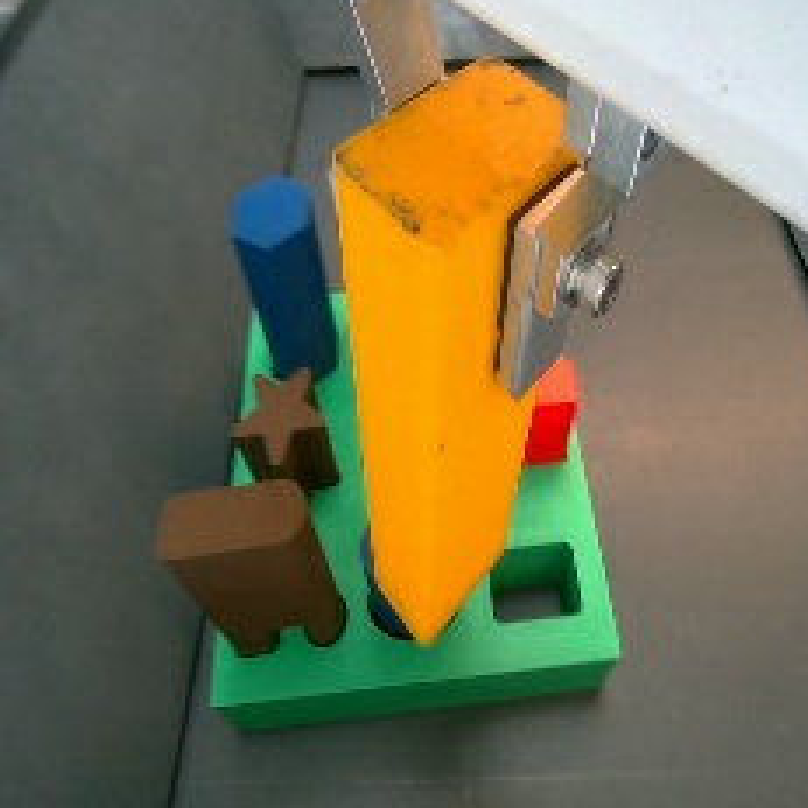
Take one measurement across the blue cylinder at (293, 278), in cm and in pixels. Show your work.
Actual size ≈ 4.6 cm
Edge pixels: (249, 287), (325, 273)
Size in the image = sqrt((325 - 249)^2 + (287 - 273)^2) = 77 px
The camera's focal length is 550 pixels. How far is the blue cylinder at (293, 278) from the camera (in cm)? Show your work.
Depth = focal length * actual size / size in the image = 550 * 4.6 / 77 = 32.9 cm
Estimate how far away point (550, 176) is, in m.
0.126
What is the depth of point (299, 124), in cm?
61.7
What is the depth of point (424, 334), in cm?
12.5
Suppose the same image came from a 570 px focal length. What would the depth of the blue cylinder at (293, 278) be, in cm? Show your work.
Depth = focal length * actual size / size in the image = 570 * 4.6 / 77 = 34.1 cm
